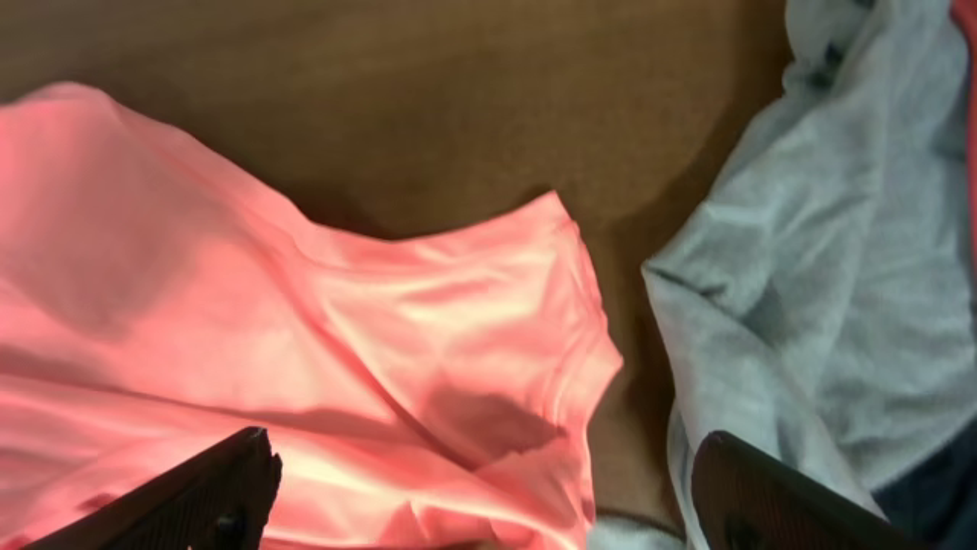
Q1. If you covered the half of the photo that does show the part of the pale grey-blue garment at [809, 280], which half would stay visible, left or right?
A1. left

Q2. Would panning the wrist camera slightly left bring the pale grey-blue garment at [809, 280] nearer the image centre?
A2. no

